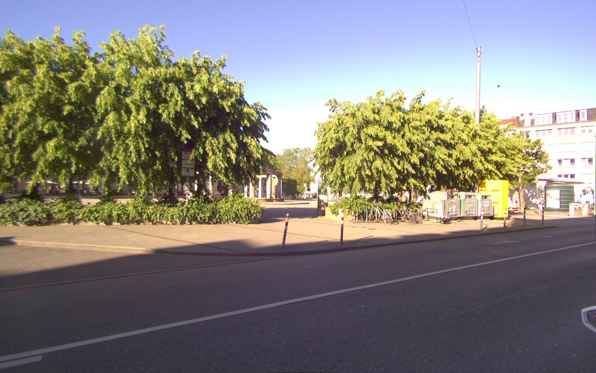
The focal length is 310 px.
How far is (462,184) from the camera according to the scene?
19.9 m

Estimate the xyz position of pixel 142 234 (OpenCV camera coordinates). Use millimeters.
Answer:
(-5273, 1453, 10190)

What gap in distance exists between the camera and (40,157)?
1149cm

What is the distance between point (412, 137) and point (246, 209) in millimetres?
9286

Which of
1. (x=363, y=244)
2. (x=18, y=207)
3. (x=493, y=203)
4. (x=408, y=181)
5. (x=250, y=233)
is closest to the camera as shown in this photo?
(x=363, y=244)

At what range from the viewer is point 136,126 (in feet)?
38.0

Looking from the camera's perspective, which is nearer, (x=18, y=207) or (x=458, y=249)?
(x=458, y=249)

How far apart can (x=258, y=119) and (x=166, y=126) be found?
4.28 meters

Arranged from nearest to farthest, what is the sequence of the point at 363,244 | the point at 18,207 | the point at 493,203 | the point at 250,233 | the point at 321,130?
the point at 363,244, the point at 250,233, the point at 18,207, the point at 321,130, the point at 493,203

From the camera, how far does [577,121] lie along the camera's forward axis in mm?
63613

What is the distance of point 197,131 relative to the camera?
13223 millimetres

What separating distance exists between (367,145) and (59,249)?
13363 mm

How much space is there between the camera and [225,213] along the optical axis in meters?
13.8

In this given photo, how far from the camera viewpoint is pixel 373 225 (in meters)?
13.9

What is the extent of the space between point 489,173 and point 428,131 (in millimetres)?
6830

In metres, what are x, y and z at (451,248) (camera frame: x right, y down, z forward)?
(4.25, 1.62, 8.60)

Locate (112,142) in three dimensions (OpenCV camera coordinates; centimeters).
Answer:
(-771, -182, 1254)

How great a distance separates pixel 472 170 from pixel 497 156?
228 cm

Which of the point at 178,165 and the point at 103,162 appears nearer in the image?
the point at 103,162

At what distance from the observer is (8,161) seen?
463 inches

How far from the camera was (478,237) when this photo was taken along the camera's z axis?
37.7 feet

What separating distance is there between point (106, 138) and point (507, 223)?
753 inches

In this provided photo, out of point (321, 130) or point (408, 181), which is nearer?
point (408, 181)
